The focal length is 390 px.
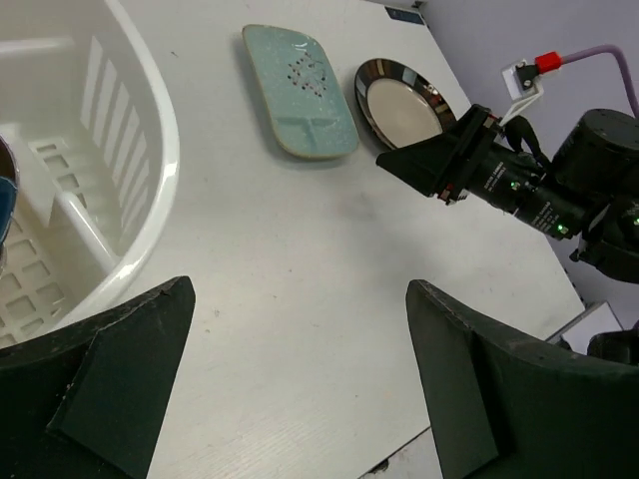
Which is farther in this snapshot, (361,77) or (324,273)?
(361,77)

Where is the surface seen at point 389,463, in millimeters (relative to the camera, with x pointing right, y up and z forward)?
(82, -232, 410)

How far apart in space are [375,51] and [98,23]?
0.526m

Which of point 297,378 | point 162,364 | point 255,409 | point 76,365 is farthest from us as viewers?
point 297,378

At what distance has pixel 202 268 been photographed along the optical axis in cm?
39.6

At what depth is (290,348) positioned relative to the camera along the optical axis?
16.05 inches

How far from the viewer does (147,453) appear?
112 millimetres

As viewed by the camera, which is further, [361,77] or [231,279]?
[361,77]

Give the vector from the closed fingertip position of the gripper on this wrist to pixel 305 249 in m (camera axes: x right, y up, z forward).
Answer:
(-0.003, 0.009, 0.315)

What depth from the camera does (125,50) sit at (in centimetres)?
27.9

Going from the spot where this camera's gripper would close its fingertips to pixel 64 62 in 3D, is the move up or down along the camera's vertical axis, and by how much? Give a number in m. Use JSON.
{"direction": "up", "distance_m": 0.162}

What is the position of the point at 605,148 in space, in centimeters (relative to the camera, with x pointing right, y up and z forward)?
(23.4, 7.6, 30.9)

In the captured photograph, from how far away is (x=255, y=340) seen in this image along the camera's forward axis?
393 mm

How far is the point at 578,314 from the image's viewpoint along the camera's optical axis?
69.4 centimetres

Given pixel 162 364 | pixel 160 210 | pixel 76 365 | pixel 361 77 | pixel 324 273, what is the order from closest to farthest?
pixel 76 365, pixel 162 364, pixel 160 210, pixel 324 273, pixel 361 77

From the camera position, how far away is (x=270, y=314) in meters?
0.412

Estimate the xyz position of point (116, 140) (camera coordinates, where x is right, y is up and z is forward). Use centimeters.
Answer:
(-17.1, 9.0, 34.0)

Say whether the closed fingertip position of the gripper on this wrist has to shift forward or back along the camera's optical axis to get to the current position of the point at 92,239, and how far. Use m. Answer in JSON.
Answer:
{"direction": "forward", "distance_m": 0.136}

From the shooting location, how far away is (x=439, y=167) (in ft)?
1.320

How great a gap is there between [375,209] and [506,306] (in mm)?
264

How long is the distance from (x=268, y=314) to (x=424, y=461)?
0.240 metres

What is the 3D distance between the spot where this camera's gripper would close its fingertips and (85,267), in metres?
0.232

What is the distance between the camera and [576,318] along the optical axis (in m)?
0.687

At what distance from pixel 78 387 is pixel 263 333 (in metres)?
0.327

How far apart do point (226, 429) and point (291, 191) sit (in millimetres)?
275

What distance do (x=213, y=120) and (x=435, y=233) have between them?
0.354 metres
